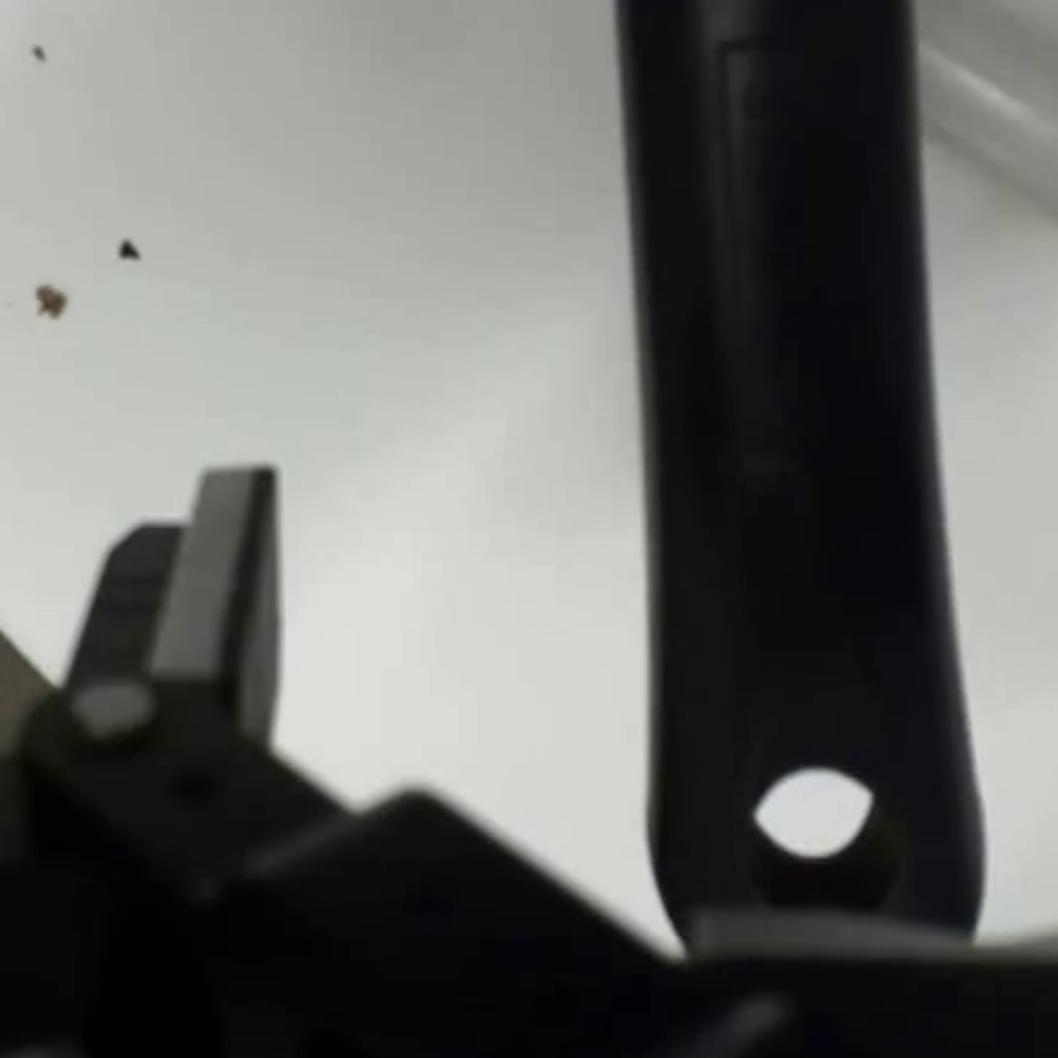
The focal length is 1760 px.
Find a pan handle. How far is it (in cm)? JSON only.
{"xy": [778, 145], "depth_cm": 14.7}
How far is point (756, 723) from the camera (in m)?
0.16
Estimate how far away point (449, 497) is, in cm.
25.4
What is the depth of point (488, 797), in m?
0.27
